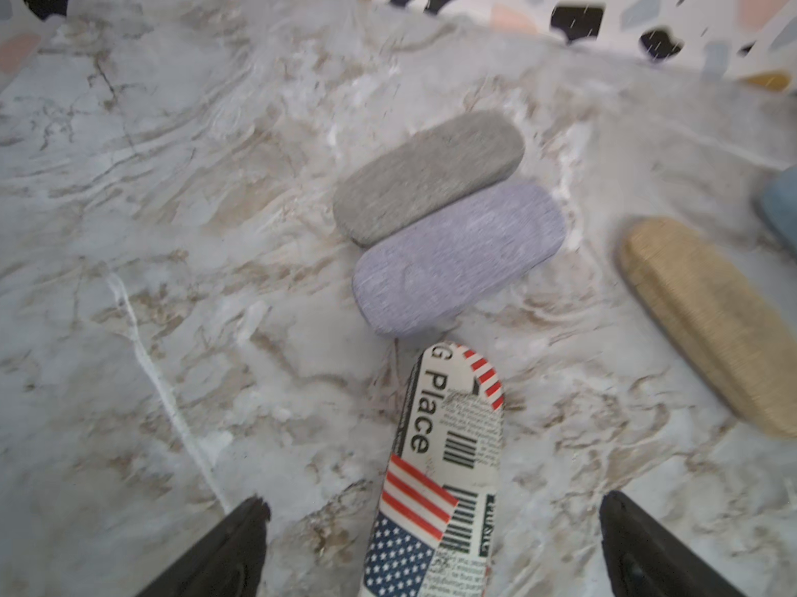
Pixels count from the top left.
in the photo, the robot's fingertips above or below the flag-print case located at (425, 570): above
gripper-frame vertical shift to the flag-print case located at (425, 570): down 8 cm
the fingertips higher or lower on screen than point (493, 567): higher
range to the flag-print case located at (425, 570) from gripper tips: 9 cm
